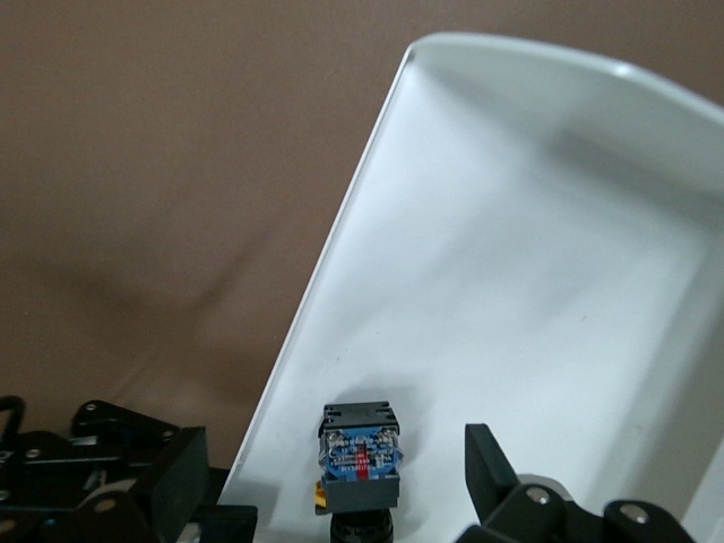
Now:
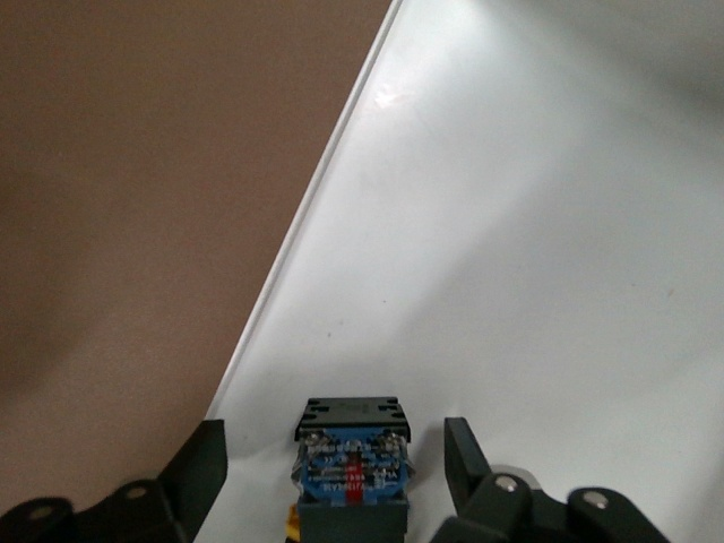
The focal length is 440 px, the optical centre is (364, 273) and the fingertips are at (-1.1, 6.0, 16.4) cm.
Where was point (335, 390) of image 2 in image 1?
[343, 398]
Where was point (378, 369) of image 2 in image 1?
[374, 381]
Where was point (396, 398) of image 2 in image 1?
[388, 402]
